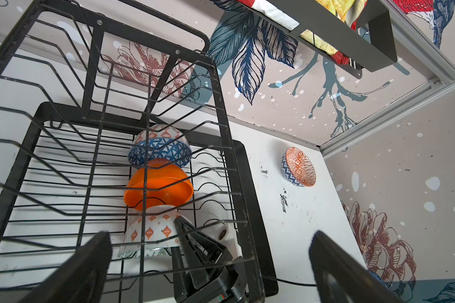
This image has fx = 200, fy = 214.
Operator: Which sideways direction, as seen in the image, moves the gripper away from the blue geometric bowl at column 176, row 151?
A: right B: left
Robot: A
Operator: Would translating the gripper in the image's +x direction increase its horizontal distance from the orange bowl at column 174, row 195?
A: Yes B: No
Robot: A
